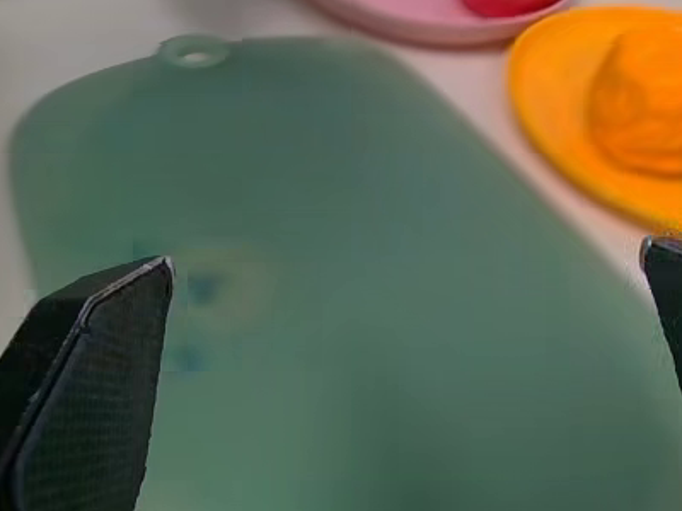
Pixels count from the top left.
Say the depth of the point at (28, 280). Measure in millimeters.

About 252 mm

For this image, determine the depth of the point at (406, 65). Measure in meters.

About 0.367 m

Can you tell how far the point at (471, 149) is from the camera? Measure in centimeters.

About 32.0 cm

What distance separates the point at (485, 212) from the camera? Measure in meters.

About 0.290 m

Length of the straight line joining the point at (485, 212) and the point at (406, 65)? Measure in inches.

About 4.6 in

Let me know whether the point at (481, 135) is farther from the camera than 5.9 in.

Yes

